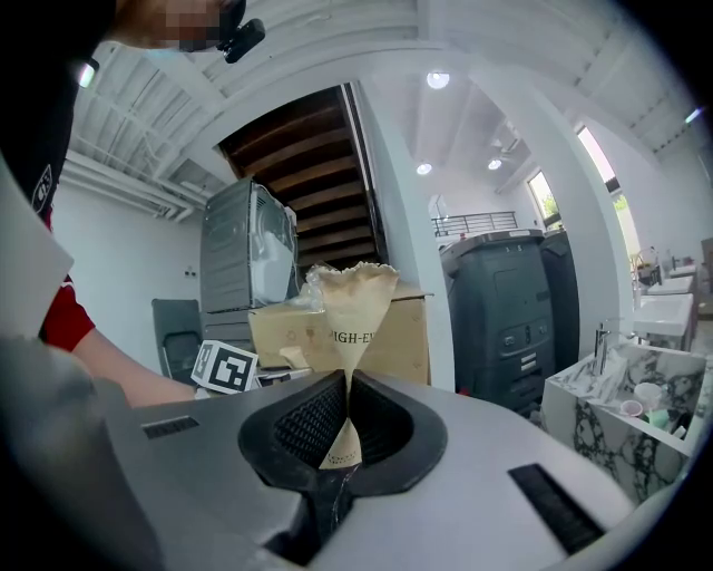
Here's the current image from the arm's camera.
In this picture, how far from the camera is the tan paper packet near (354,307) in metres? No need to be exact. Leave out the unit. -> 0.10
Say which is nearer to the lens: the spot at pixel (476,151) or the spot at pixel (478,177). -> spot at pixel (476,151)
How far is the spot at pixel (439,284) away from the tan paper packet near (354,307) in metres? No need to be exact. Leave out the unit. -> 0.57
From the camera's point of view, which is nearer: the spot at pixel (211,221) or the spot at pixel (492,253)? -> spot at pixel (492,253)
Which one's nearer, the spot at pixel (287,207) or the spot at pixel (439,284)? -> spot at pixel (439,284)
Give the depth of the spot at pixel (334,223) relative to the camera. [metres] No need to be exact. Leave out the unit. -> 1.89
Straight-line distance, the spot at pixel (334,223) to the spot at pixel (492,253) in metres? No need to be exact. Leave out the unit. -> 1.63
